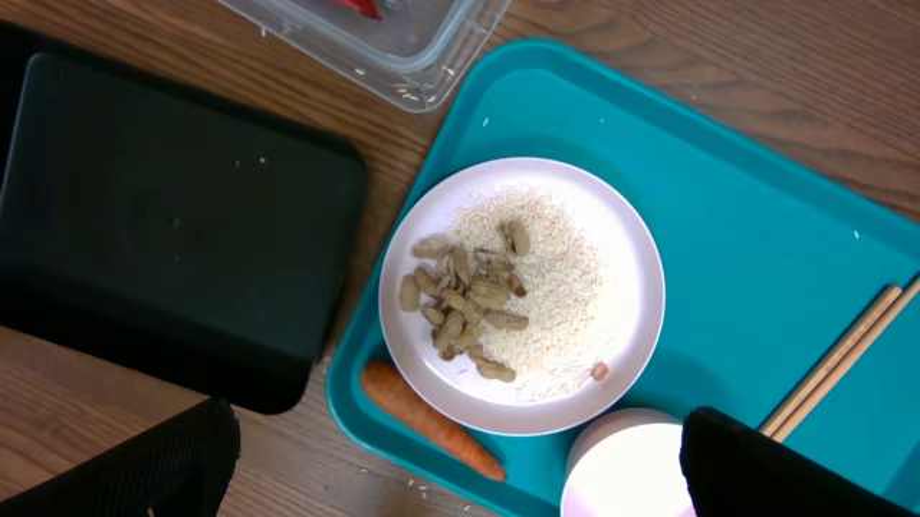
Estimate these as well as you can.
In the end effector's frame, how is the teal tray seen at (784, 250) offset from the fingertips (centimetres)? 21.9 centimetres right; 6.0 centimetres down; 21.4 centimetres forward.
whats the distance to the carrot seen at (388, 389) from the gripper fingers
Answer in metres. About 0.229 metres.
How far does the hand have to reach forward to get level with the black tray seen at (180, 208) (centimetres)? About 23.6 centimetres.
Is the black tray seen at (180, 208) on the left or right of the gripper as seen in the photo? Left.
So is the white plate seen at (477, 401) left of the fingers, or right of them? Right.
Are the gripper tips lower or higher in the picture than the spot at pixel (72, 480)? Higher.
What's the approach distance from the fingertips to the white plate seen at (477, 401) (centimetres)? About 18.2 centimetres.
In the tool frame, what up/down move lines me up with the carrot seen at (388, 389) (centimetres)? 14.4 centimetres down.
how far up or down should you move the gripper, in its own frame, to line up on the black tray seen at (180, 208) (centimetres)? 3.8 centimetres down.
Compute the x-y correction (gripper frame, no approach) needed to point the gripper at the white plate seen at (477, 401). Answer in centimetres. 1.2 centimetres right; 16.3 centimetres down.
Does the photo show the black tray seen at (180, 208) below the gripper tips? No.
